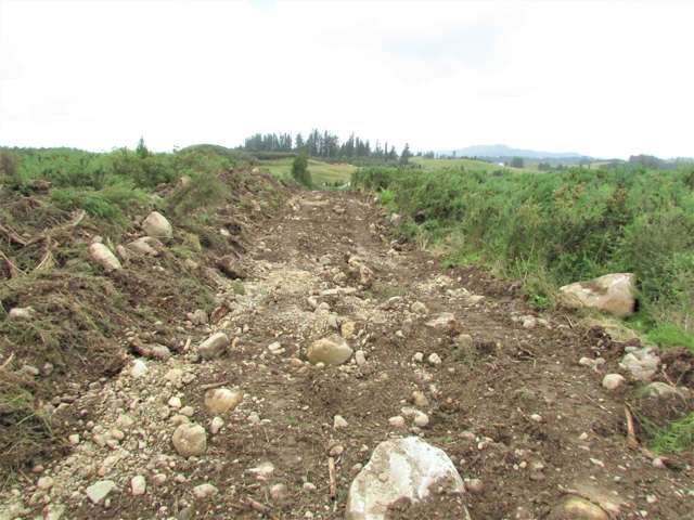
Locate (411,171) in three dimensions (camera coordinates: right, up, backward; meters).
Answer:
(3.09, 4.24, -20.00)

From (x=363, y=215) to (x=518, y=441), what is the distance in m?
11.3

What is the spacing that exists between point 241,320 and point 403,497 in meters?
2.72

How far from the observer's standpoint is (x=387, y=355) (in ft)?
12.1

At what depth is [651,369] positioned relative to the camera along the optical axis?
326 cm

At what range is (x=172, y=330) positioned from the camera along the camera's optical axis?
3893 mm

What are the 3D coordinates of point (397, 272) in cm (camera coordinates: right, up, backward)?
(82, -20, -682)

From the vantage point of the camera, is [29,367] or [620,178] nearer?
[29,367]

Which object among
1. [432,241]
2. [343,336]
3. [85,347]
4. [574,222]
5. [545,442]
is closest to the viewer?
[545,442]

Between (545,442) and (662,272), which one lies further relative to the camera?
(662,272)

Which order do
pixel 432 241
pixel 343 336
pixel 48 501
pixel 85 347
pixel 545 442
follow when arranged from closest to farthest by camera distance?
pixel 48 501, pixel 545 442, pixel 85 347, pixel 343 336, pixel 432 241

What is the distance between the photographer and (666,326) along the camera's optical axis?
12.5 feet

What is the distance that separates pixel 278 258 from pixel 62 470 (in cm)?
500

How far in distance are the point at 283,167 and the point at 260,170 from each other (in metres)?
39.7

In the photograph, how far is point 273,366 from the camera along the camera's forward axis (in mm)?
3475

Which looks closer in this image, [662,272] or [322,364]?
[322,364]

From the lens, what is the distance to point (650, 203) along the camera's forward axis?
227 inches

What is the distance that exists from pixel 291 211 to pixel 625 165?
933cm

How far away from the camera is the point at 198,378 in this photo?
319 centimetres

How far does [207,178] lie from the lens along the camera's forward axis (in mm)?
8289

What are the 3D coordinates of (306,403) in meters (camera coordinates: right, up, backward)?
(-0.29, -1.03, -2.98)

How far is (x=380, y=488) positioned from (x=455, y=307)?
318cm

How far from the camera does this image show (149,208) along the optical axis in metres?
6.57
